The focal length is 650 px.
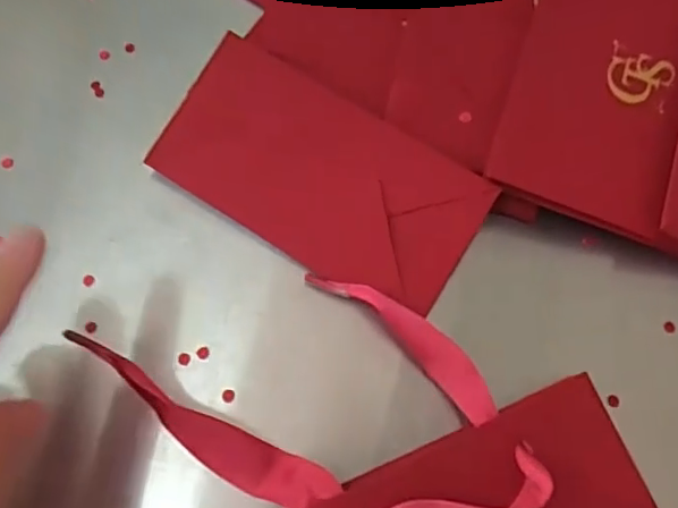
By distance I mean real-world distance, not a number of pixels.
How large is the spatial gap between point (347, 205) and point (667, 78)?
0.15m

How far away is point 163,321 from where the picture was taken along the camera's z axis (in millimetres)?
345

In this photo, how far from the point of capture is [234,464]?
24.7 cm

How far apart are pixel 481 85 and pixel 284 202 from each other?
102 mm

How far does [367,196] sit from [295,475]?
115 mm

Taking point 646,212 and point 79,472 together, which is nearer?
point 646,212

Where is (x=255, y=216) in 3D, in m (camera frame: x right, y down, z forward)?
(-0.035, -0.016, 0.275)

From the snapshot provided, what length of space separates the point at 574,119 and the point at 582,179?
0.093 feet

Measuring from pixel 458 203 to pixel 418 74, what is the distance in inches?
2.48

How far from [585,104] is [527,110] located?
1.00 inches

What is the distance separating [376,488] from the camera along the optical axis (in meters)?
0.23

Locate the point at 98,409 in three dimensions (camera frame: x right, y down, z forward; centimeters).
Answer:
(-12.1, 7.8, 32.9)

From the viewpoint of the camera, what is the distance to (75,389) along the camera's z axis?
0.32 meters

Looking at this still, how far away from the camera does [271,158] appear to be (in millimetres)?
277

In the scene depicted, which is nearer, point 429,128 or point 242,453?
point 242,453

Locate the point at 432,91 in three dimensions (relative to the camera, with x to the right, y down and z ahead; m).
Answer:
(0.041, -0.072, 0.289)

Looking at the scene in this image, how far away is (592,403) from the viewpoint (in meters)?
0.25

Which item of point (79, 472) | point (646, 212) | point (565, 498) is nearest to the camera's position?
point (565, 498)

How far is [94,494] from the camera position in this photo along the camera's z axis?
317mm

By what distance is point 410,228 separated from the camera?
0.902 ft

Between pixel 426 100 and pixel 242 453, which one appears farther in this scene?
pixel 426 100

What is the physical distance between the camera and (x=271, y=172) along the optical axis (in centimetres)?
27.6

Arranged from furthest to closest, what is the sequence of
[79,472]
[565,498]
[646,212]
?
[79,472] > [646,212] > [565,498]
